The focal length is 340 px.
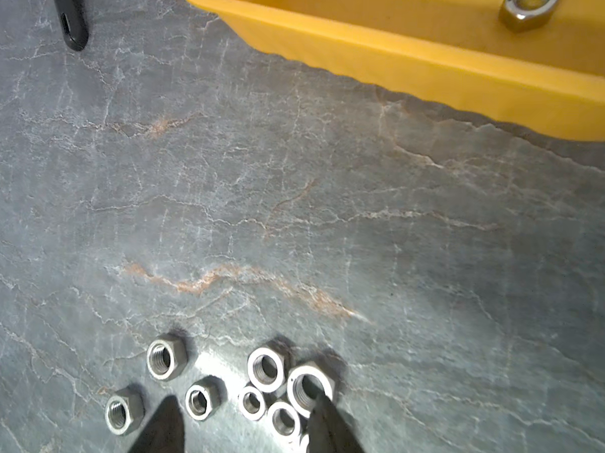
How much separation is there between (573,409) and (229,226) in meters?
0.17

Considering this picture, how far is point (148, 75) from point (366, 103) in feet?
0.53

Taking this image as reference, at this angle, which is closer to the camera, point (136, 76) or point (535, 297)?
point (535, 297)

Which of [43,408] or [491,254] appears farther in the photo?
[43,408]

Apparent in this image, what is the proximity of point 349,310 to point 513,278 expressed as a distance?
0.07m

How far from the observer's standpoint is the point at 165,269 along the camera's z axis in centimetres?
21.7

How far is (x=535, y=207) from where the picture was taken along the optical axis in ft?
0.53

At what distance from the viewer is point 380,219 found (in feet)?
0.59

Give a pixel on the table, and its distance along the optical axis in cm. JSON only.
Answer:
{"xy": [279, 218], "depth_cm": 19.6}

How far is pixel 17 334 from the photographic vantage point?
10.27 inches

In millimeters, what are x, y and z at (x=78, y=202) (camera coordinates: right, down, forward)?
(-184, -19, 251)

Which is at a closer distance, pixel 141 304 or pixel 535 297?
pixel 535 297

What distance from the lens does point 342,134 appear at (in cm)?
18.9

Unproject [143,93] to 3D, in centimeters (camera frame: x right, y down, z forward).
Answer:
(-11.9, -9.4, 23.8)

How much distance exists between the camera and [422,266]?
17.2 cm

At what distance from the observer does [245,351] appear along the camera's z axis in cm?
19.5

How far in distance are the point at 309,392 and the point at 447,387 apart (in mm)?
64

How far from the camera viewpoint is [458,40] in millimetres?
174
